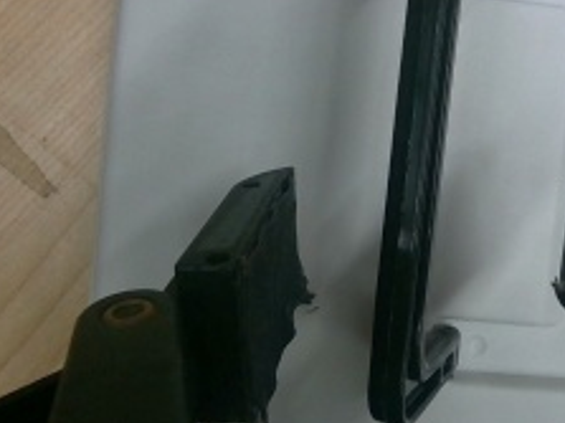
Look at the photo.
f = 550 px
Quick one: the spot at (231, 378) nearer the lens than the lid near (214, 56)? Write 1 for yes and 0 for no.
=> 1
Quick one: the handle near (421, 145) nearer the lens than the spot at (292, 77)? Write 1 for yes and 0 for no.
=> 1
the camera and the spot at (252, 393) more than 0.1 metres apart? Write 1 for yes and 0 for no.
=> 0
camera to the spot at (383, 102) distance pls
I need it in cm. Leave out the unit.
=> 14
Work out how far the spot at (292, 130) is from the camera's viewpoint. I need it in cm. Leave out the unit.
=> 14
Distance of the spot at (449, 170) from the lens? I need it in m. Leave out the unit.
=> 0.14
